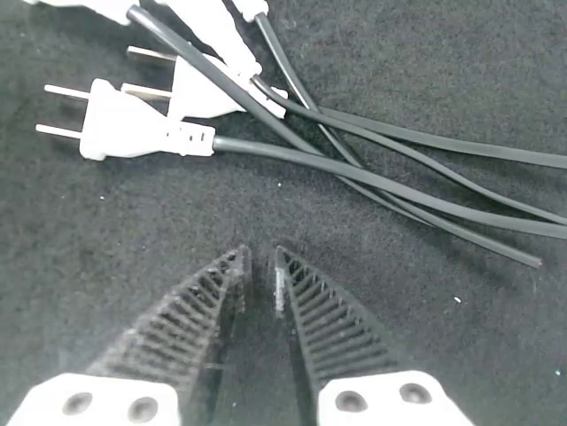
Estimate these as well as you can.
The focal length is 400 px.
> Work out how far the plug at (132, 123) is from the camera's viewpoint. Round it.
13cm
> How far off is the spot at pixel (543, 368) from whoever took this picture? Round it.
15cm
> Which has the lower depth value, the spot at pixel (178, 153) or the spot at pixel (542, 64)?
The spot at pixel (178, 153)
> Compute the depth of the spot at pixel (211, 187) in camera coordinates. Round it.
14cm
> Looking at this photo, what's the depth of the spot at pixel (224, 34)? Round it.
13cm
> Distance of the spot at pixel (345, 230) from the lens? Round it.
14cm
> Does the spot at pixel (56, 82) sit beyond the 20cm mark from the camera? Answer yes or no.
No
